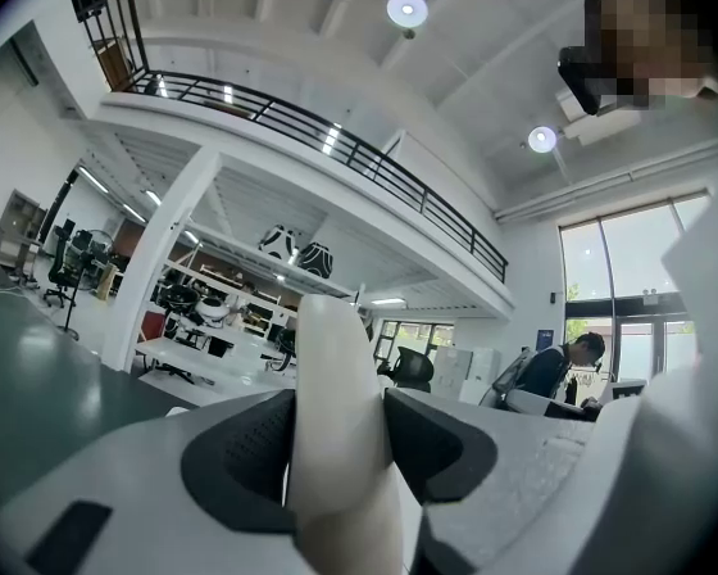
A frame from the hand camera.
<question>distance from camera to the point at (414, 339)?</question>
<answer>~5451 millimeters</answer>
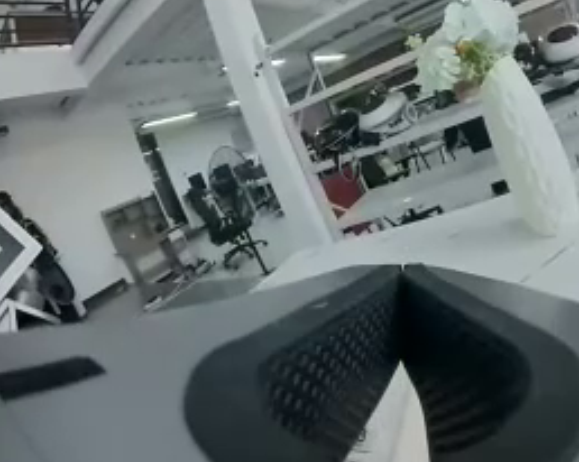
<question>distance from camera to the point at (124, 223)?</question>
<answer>~4979 millimeters</answer>
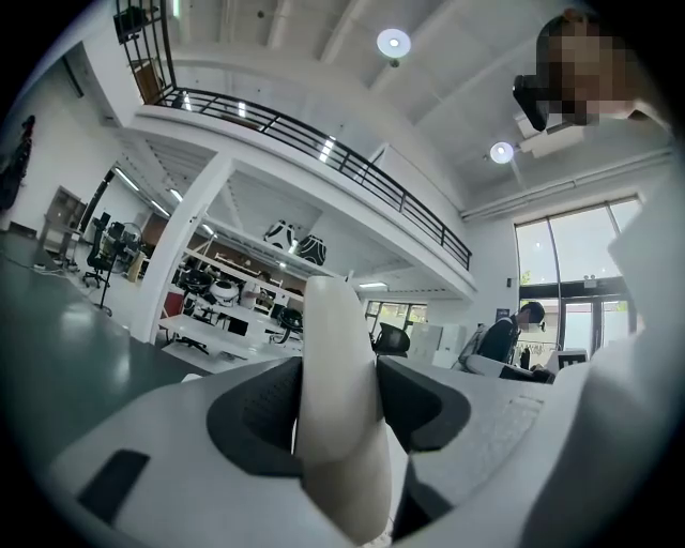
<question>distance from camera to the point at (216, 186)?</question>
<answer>~1493 millimeters</answer>
